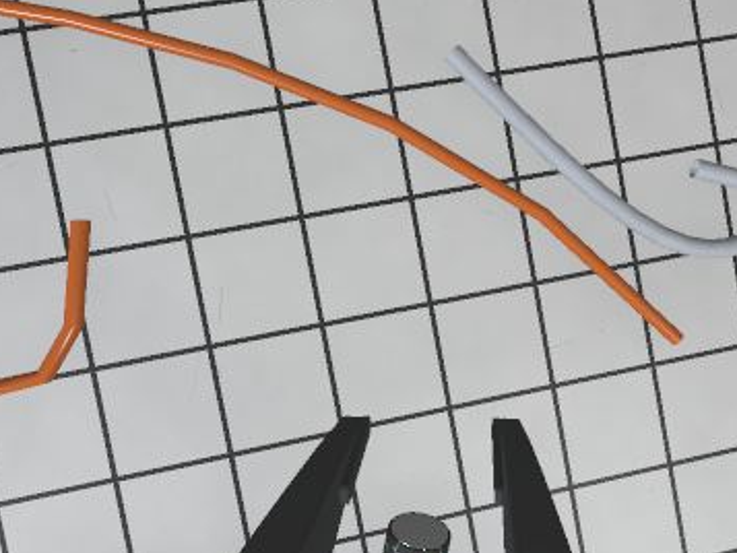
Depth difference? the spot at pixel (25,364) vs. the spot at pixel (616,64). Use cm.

about 3.8 centimetres

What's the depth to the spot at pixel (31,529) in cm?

about 20.8 centimetres

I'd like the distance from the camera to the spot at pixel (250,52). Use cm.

about 18.1 centimetres

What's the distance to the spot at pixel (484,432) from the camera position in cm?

about 18.6 centimetres

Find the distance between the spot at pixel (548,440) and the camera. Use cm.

about 18.4 centimetres

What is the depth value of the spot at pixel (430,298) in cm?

about 18.3 centimetres

